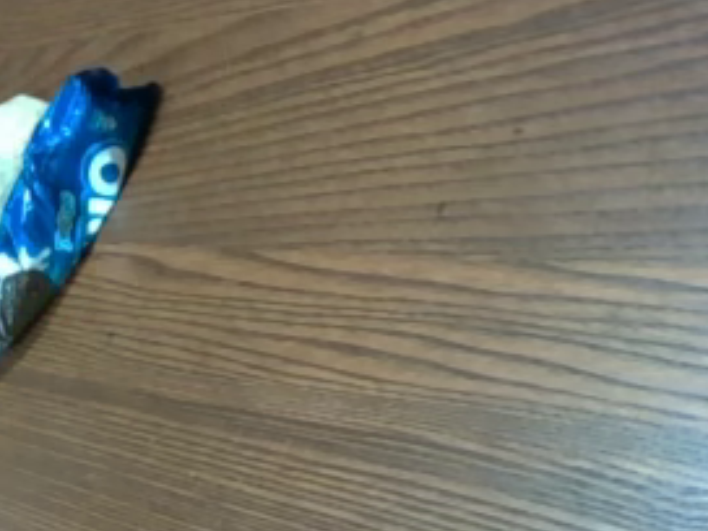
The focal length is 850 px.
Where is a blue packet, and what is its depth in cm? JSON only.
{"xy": [87, 134], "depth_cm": 41.6}
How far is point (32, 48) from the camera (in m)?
0.52
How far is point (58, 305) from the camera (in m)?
0.46
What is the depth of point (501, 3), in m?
0.34
